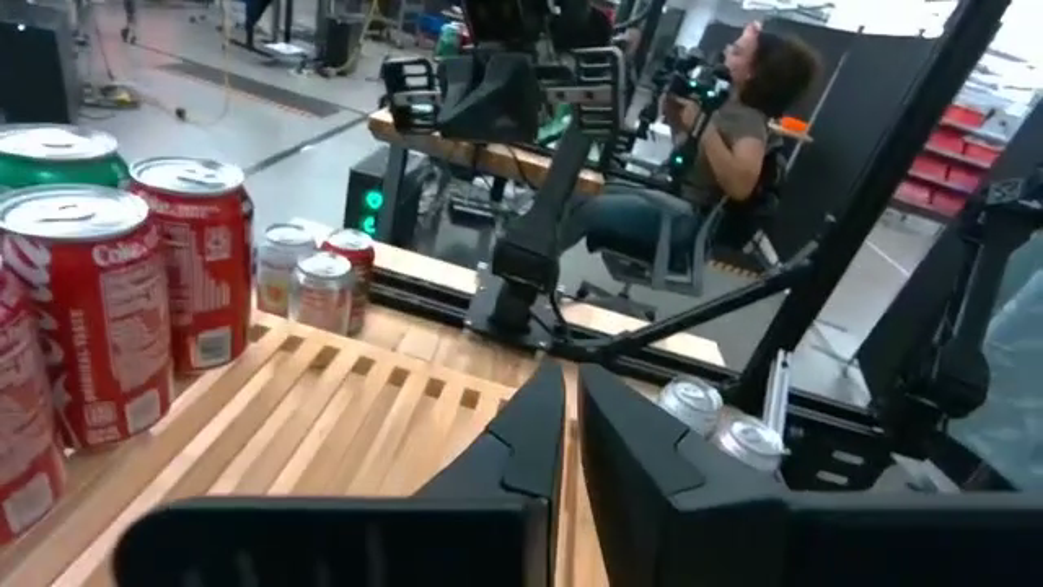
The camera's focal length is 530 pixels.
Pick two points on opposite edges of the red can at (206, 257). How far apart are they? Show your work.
Actual size ~ 12.4 cm
Edges: (182, 159), (231, 359)
Size in pixels = sqrt((231 - 182)**2 + (359 - 159)**2) = 206 px
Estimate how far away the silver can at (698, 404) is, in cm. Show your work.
Actual size ~ 6.1 cm
Edges: (668, 384), (718, 418)
Size in pixels = sqrt((718 - 668)**2 + (418 - 384)**2) = 60 px
Depth = focal length * actual size / size in pixels = 530 * 6.1 / 60 = 53.9 cm
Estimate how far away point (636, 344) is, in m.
0.77
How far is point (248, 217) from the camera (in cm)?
31.1
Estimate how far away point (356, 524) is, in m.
0.04
